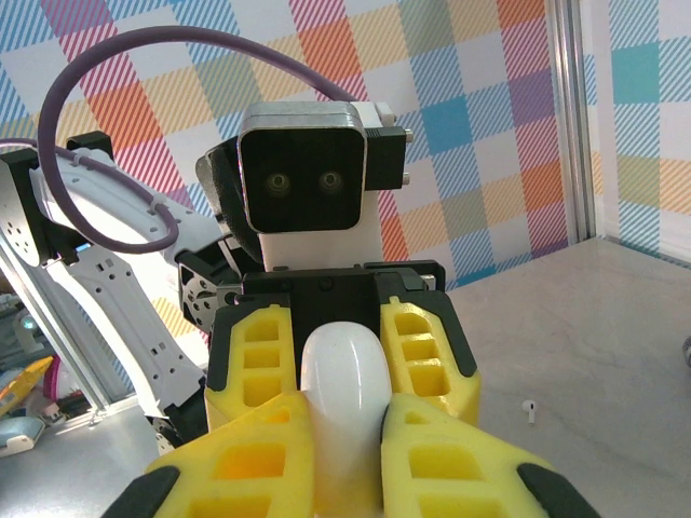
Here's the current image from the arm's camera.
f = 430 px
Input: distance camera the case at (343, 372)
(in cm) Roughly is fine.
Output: 9 cm, roughly.
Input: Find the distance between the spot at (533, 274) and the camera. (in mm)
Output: Roughly 787 mm.
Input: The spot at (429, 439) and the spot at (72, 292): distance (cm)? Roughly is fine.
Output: I'd say 45 cm.
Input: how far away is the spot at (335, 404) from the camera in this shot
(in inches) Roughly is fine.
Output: Depth: 3 in.
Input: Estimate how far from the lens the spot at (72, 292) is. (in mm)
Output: Somewhere near 420 mm.
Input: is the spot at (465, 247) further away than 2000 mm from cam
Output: no
